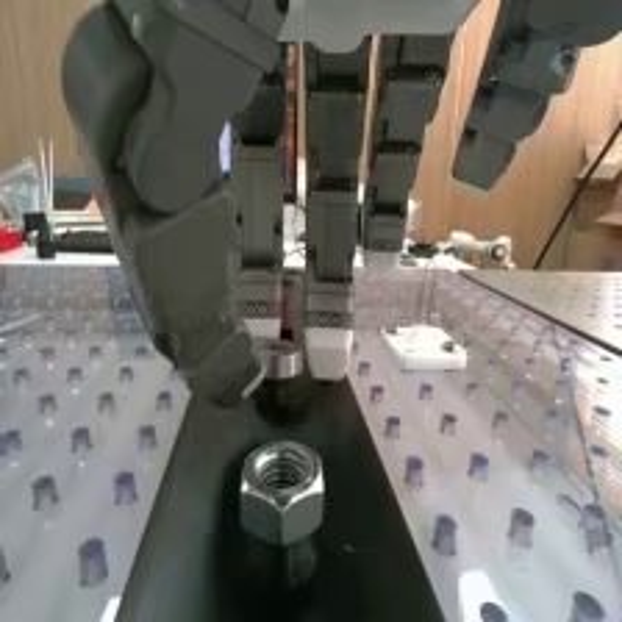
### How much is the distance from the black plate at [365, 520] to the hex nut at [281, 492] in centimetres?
3.0 centimetres.

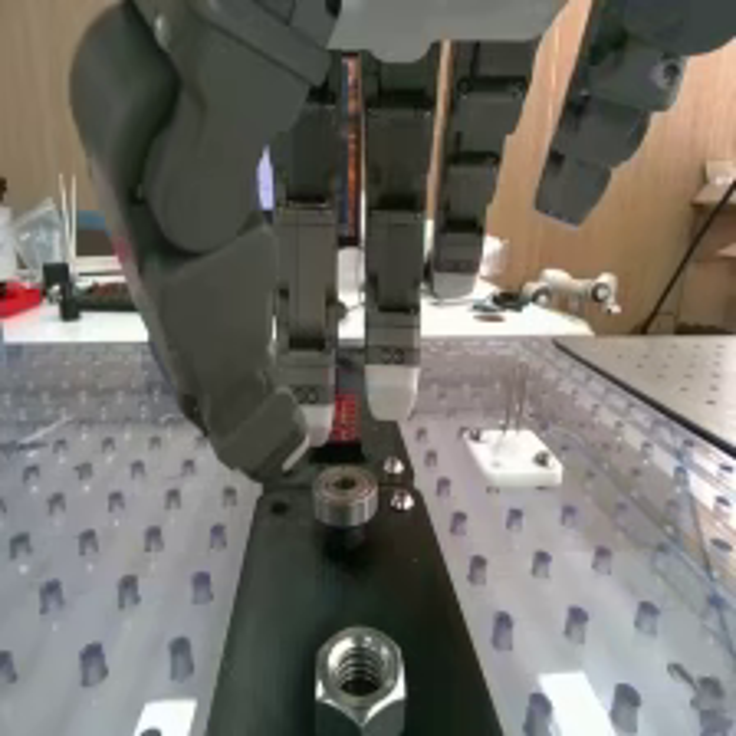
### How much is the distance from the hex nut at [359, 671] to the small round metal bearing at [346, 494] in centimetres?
5.7 centimetres.

